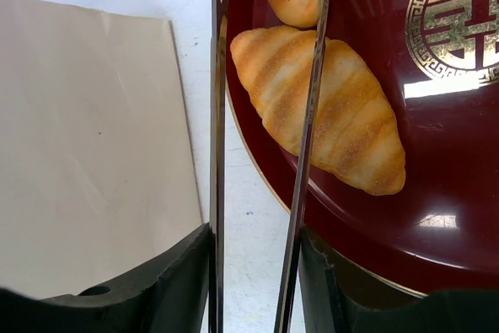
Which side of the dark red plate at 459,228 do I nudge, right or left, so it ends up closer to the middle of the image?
right
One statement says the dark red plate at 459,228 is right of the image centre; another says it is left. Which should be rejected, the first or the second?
the second
